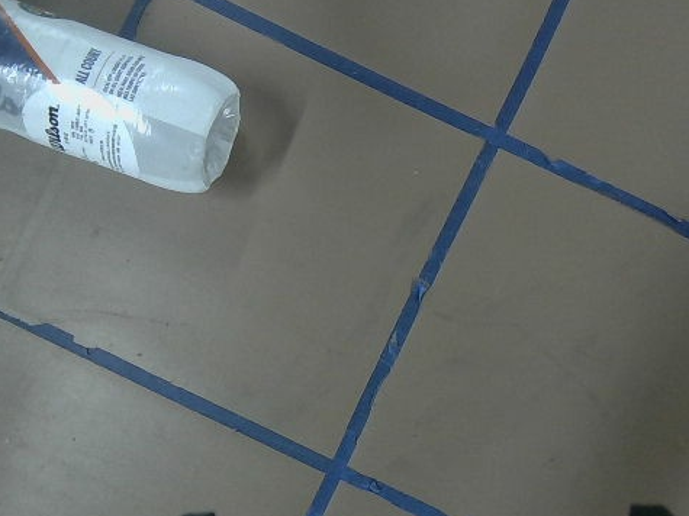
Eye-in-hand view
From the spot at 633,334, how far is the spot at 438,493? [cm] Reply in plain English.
The distance separating the spot at 633,334 and the spot at 438,493 is roughly 16.2 centimeters.

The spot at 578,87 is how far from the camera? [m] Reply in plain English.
From the viewpoint of this photo, the spot at 578,87 is 0.428 meters away.

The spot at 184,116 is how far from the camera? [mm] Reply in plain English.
Along the camera's viewing axis, the spot at 184,116 is 369 millimeters out.

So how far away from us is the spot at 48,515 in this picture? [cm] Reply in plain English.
The distance between the lens and the spot at 48,515 is 43.7 centimeters.

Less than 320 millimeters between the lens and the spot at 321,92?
No

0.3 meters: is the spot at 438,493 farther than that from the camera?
Yes

